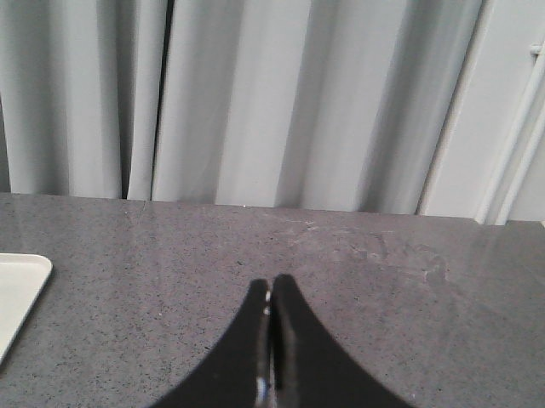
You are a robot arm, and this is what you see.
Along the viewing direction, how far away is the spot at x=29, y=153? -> I'd estimate 0.727 metres.
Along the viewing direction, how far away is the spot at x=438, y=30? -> I'd estimate 0.734 metres.
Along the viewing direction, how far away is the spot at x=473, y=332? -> I'd estimate 0.565 metres.
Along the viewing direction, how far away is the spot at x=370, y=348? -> I'd estimate 0.516 metres.
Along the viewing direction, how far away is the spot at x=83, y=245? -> I'd estimate 0.632 metres.
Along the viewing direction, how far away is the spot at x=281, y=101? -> I'd estimate 0.735 metres.
